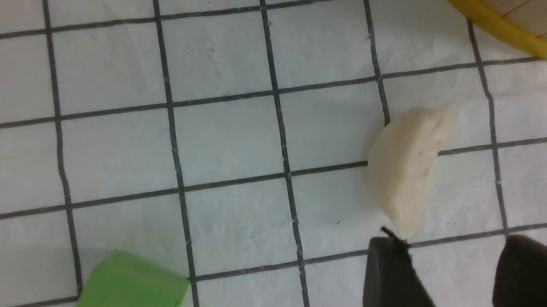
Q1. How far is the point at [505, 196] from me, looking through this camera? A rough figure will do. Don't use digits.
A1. twenty-three centimetres

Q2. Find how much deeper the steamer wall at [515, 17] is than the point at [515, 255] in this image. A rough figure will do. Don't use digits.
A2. ten centimetres

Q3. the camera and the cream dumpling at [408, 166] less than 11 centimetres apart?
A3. no

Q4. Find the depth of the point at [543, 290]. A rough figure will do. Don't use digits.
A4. ten centimetres

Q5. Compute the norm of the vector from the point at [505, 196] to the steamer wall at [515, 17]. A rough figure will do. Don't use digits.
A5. eight centimetres

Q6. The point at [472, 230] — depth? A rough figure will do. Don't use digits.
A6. twenty-two centimetres

